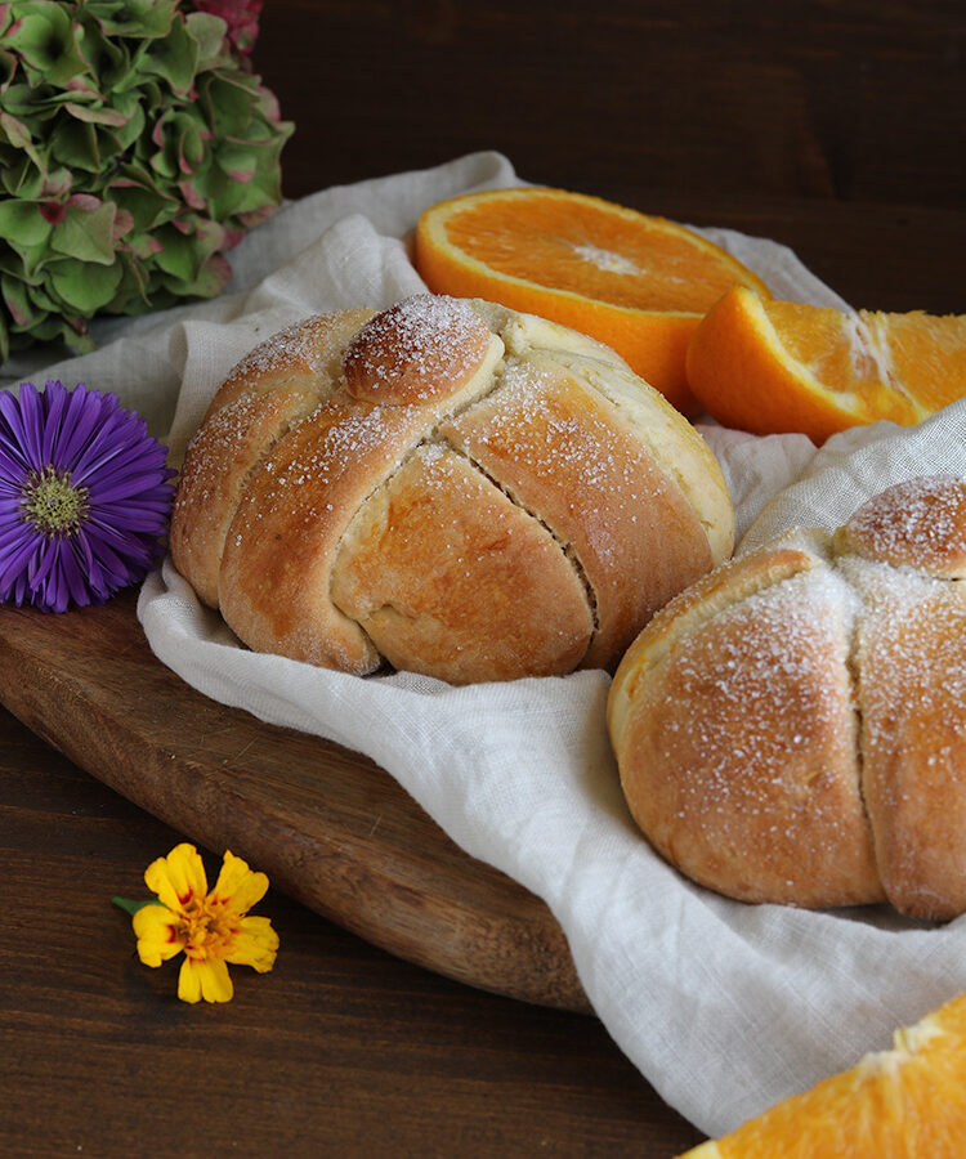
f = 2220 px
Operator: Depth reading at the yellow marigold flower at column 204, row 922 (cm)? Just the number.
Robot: 39.9
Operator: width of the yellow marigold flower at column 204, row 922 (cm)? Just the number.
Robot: 2.7
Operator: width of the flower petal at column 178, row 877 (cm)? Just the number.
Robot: 1.2
